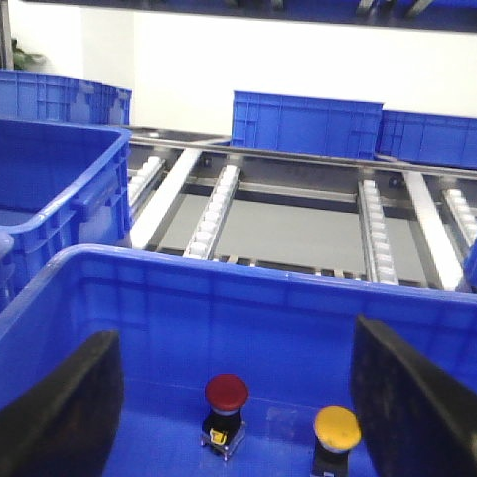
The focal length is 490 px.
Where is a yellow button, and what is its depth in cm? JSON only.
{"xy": [336, 427], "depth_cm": 39.9}
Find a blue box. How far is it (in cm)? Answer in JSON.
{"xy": [45, 183], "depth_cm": 79.3}
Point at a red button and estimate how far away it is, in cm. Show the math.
Pixel: (226, 390)
Endpoints: (205, 393), (247, 393)
Apparent span = 247 - 205 = 42 px
Actual span ~ 3.7 cm
Distance from the camera = focal length * actual span / apparent span = 490 * 3.7 / 42 = 43.2 cm
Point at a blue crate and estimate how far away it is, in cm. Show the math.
Pixel: (270, 121)
Endpoints: (233, 119), (376, 131)
Apparent span = sqrt((376 - 233)**2 + (131 - 119)**2) = 144 px
Actual span ~ 39.8 cm
Distance from the camera = focal length * actual span / apparent span = 490 * 39.8 / 144 = 135.4 cm
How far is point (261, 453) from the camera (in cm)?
45.8
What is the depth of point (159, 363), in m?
0.507
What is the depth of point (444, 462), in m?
0.072
